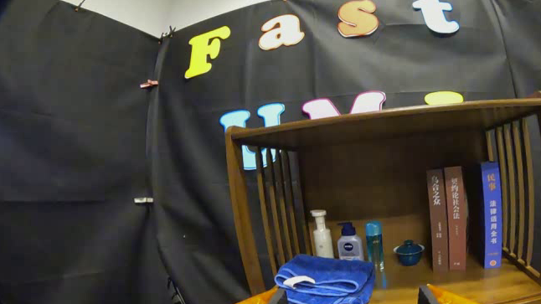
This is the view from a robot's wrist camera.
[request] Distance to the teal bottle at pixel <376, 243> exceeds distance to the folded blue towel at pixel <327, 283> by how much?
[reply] Around 13.9cm, I think.
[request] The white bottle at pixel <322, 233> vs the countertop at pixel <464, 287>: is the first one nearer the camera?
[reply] No
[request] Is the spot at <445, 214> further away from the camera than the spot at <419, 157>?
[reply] No
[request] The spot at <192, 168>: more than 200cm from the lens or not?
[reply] No
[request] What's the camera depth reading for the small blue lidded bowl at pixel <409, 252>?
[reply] The small blue lidded bowl at pixel <409, 252> sits about 54.1cm away.
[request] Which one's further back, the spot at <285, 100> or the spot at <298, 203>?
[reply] My answer is the spot at <285, 100>.
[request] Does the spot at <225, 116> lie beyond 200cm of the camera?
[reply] No
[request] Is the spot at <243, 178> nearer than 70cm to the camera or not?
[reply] Yes
